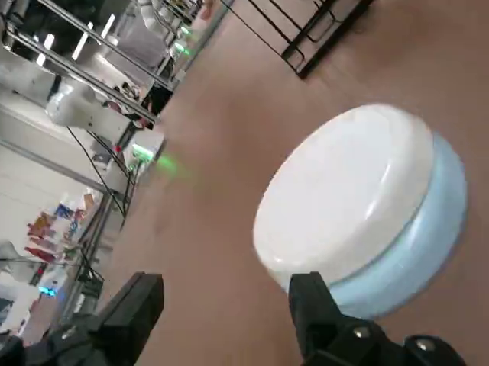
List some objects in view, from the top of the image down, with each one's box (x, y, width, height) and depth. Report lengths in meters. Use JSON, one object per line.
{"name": "black metal rack", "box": [221, 0, 153, 79], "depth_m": 0.473}
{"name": "white and blue bowl", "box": [254, 104, 213, 215], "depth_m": 0.196}

